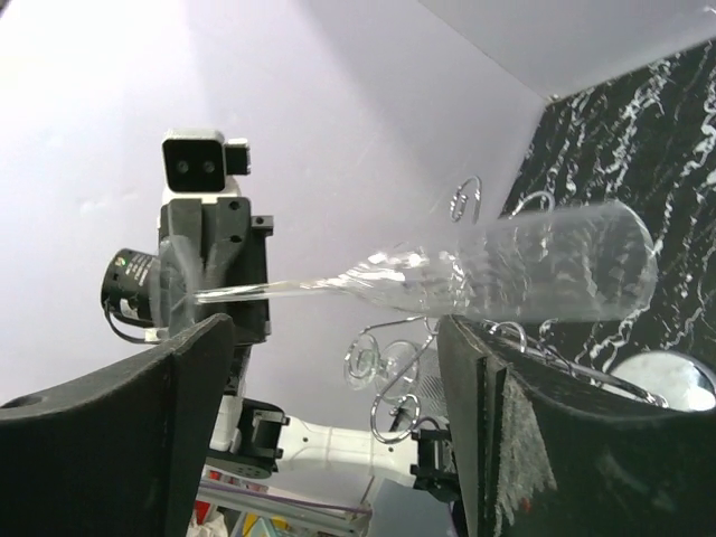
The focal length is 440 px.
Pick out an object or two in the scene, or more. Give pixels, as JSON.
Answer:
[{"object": "bowl", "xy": [537, 270]}]

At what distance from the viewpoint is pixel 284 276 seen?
2.768 ft

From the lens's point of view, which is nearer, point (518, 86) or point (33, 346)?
point (33, 346)

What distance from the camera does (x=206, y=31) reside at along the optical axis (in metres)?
0.76

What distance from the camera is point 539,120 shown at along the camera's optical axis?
98.4 centimetres

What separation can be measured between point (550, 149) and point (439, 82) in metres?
0.27

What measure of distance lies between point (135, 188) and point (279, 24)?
39.5 cm

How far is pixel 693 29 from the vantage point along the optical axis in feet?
2.26

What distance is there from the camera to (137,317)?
357 mm

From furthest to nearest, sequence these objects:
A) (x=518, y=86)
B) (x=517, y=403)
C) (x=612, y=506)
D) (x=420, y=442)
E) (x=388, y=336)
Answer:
(x=518, y=86) > (x=388, y=336) > (x=420, y=442) > (x=517, y=403) > (x=612, y=506)

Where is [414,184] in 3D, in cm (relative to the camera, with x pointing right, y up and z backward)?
(11.6, 18.5, -91.9)

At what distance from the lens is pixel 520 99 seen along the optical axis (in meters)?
0.99

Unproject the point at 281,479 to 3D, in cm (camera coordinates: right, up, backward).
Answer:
(-15.4, -41.2, -87.2)

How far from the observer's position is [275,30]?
2.630ft

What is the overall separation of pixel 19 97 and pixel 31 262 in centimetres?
25.7

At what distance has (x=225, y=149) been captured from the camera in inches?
12.45

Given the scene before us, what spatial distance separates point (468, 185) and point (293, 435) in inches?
25.10

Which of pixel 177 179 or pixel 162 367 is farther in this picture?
pixel 177 179
